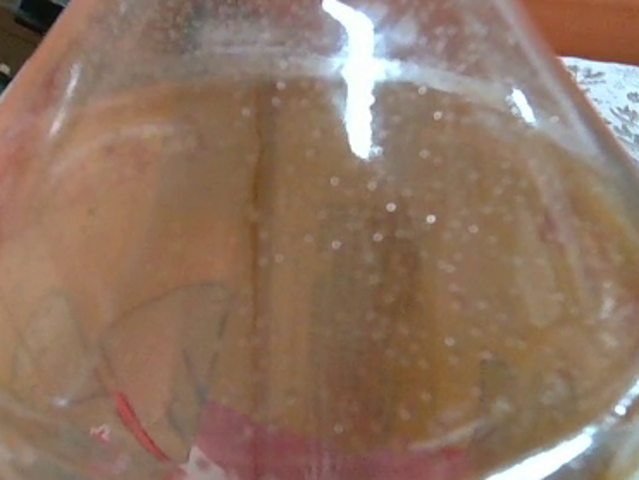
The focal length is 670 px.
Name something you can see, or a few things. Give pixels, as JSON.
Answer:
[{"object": "amber bottle", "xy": [298, 360]}]

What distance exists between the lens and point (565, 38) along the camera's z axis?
0.57 meters

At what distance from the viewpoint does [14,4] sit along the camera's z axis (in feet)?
0.79

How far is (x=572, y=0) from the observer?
55.1 centimetres

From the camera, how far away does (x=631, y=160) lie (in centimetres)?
38.0
